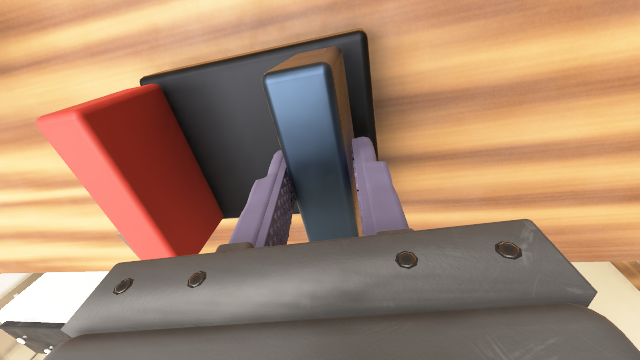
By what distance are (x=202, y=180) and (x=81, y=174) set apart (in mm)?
76

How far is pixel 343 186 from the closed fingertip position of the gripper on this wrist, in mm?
31

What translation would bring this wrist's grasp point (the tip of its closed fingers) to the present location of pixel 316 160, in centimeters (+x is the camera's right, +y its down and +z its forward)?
(-0.4, 0.3, -3.1)

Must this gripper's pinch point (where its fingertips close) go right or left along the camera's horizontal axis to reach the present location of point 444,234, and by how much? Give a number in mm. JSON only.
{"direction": "right", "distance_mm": 27}

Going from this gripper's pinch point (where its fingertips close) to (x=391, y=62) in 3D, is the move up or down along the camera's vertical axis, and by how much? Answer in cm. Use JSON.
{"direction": "up", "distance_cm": 7.0}

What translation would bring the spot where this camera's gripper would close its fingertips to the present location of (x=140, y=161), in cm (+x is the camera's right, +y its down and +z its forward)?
(-11.1, 0.1, 0.6)

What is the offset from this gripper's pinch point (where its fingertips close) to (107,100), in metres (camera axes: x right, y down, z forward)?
(-0.119, -0.031, -0.009)

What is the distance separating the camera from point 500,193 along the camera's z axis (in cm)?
22.7

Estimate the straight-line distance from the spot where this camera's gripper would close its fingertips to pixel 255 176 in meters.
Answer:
0.080

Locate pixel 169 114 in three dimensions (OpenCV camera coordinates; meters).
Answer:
(-0.106, -0.046, 0.184)

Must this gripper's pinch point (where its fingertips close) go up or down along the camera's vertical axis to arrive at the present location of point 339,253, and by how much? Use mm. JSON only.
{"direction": "down", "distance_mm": 30}

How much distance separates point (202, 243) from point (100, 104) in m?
0.114

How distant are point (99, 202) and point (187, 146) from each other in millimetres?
65

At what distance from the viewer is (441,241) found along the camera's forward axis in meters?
0.060

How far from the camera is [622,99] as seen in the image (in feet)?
0.582

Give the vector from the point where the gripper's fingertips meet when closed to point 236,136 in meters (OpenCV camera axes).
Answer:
(-0.064, -0.020, 0.041)

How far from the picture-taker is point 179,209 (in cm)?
18.5

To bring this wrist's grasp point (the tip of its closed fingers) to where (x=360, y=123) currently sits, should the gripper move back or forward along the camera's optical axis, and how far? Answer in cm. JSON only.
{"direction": "forward", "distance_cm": 2.3}

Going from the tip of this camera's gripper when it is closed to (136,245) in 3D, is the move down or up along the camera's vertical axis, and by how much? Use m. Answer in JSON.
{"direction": "down", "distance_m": 0.056}

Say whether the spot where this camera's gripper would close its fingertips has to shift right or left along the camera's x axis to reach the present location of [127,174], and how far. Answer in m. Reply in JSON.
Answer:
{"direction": "left", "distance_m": 0.112}
